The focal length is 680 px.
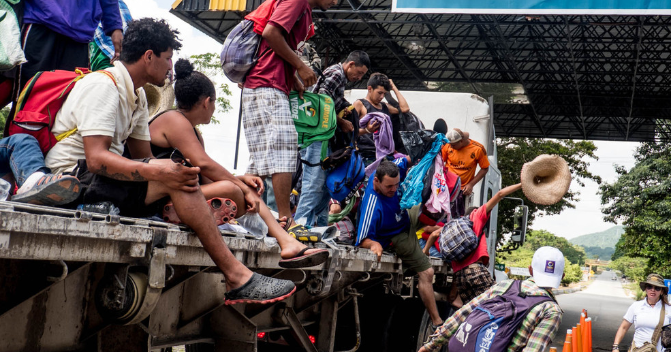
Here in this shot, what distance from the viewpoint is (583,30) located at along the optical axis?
18161 millimetres

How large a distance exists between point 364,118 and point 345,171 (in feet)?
4.13

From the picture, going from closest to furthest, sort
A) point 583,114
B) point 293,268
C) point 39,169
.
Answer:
point 39,169 → point 293,268 → point 583,114

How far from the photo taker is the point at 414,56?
902 inches

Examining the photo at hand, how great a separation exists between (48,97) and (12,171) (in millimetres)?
396

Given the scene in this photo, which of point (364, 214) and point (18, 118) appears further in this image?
point (364, 214)

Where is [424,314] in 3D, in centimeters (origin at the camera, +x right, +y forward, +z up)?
(90, 681, -140)

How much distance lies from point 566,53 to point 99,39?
18.0m

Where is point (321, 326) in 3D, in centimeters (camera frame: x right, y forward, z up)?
(-11, 546, -121)

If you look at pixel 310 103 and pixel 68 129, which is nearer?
pixel 68 129

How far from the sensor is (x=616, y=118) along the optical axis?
25.6 m

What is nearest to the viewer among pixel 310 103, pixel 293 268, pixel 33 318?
pixel 33 318

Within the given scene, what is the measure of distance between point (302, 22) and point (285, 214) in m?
1.44

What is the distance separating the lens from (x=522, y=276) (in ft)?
18.2

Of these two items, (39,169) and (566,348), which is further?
(566,348)

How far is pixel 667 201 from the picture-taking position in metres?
24.2

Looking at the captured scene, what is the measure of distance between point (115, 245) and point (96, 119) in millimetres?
813

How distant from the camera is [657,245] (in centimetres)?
2457

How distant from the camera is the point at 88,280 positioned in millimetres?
2883

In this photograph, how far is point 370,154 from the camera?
7392mm

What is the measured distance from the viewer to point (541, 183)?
7181 mm

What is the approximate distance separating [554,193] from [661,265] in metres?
20.4

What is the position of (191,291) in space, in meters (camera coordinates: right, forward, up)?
(-0.78, 3.71, -0.63)
